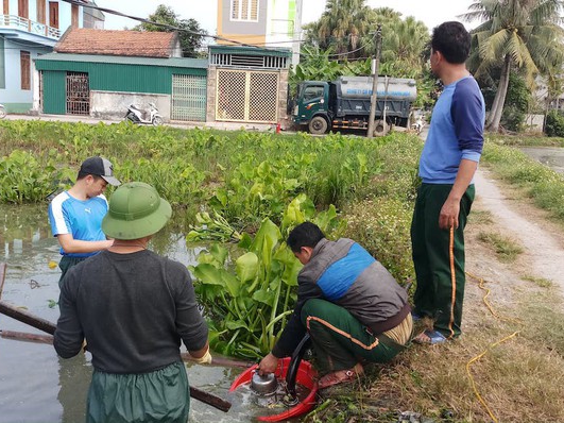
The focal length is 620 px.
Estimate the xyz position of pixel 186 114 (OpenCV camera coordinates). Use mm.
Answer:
(-4200, -4269, 26862)

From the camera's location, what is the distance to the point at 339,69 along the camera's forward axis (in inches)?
1085

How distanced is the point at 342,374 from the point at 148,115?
77.3ft

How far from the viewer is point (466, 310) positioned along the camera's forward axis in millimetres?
4348

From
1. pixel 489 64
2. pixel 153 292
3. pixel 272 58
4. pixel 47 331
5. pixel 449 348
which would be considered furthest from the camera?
pixel 489 64

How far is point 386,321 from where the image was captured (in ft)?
10.5

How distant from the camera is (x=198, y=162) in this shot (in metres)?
11.4

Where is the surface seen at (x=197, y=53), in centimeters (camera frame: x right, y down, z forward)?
(-495, -919, 3567)

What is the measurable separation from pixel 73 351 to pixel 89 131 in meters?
12.7

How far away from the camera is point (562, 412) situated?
2.94m

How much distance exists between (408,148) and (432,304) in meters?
9.84

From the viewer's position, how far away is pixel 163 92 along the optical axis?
2652 centimetres

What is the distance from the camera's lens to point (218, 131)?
739 inches

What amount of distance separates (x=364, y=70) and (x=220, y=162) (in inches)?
703

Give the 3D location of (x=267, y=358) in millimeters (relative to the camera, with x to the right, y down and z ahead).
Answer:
(-83, 818, 3419)

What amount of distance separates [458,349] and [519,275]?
2288 millimetres

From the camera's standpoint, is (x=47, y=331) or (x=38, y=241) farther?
(x=38, y=241)

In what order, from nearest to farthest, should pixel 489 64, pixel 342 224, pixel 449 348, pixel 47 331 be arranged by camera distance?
pixel 47 331
pixel 449 348
pixel 342 224
pixel 489 64

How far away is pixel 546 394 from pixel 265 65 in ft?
78.7

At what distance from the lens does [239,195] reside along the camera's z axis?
293 inches

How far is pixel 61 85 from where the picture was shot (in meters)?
26.6

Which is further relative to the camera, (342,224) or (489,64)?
(489,64)

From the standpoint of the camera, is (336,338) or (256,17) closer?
(336,338)
